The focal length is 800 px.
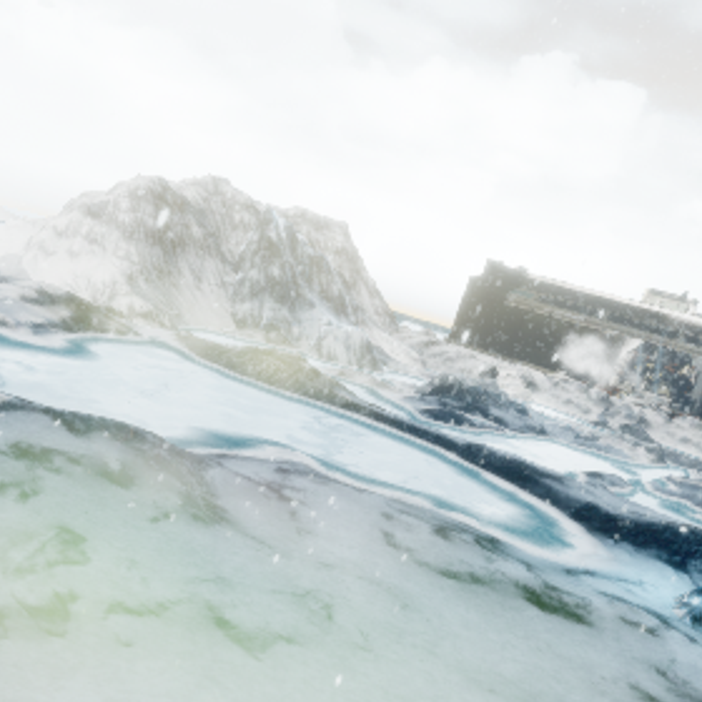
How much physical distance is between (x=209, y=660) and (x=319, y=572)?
10.1ft

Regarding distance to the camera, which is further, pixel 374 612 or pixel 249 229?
pixel 249 229

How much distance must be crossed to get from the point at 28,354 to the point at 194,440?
19.3 feet

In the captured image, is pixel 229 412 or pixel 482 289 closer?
pixel 229 412

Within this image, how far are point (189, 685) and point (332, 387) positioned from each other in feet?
56.9

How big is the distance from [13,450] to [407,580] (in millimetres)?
5800

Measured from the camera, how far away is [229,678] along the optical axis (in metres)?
7.43

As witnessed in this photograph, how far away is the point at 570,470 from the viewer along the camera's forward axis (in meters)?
25.8

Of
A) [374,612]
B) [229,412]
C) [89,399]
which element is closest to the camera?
[374,612]

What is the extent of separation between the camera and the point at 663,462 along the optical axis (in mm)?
30559

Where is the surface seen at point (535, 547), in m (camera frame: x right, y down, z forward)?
(3.43, 3.82, 15.84)

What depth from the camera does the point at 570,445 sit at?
29.0 metres

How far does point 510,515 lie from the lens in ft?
59.7

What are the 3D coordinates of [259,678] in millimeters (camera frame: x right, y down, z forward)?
(-909, 3216, 7603)

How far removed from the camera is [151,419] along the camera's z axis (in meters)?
17.1

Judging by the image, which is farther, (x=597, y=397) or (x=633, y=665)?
(x=597, y=397)

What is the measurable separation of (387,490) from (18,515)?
29.8 ft

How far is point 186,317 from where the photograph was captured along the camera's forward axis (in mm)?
31085

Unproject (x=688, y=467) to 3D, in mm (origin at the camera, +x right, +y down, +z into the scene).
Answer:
(12049, 4401, 31354)

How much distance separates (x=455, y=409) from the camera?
28877 mm

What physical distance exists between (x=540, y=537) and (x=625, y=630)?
500cm

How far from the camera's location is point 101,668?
6864mm

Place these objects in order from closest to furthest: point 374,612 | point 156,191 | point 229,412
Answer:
point 374,612 < point 229,412 < point 156,191
